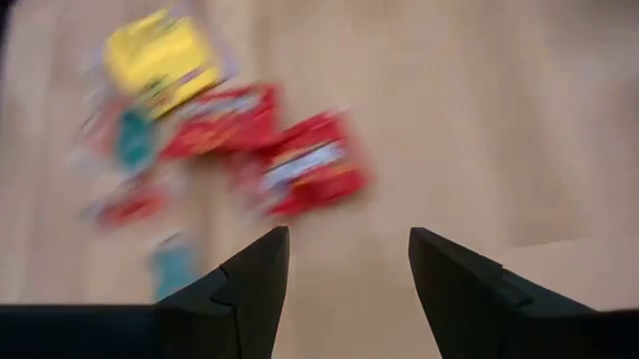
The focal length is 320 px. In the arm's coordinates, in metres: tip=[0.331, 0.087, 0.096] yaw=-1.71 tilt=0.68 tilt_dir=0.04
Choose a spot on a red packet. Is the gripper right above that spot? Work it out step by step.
Red packet: pixel (230, 118)
Spot straight below the gripper: (360, 259)
Gap right in the image ≈ -0.086 m
Gap up in the image ≈ 0.094 m
Image right, in the arm's axes = (cos(yaw), sin(yaw)) = (cos(-1.71), sin(-1.71)) = (-0.139, -0.990)
Image up, in the arm's axes = (-sin(yaw), cos(yaw)) = (0.990, -0.139)
Move = gap right * image right + gap up * image up = -0.086 * (-0.139, -0.990) + 0.094 * (0.990, -0.139) = (0.105, 0.072) m
Target = tip + move = (0.331, 0.087) + (0.105, 0.072) = (0.436, 0.159) m
Length of the move = sqrt(0.105^2 + 0.072^2) = 0.127 m
Lined up (within 0.02 m)? 0.127 >= 0.02, so no
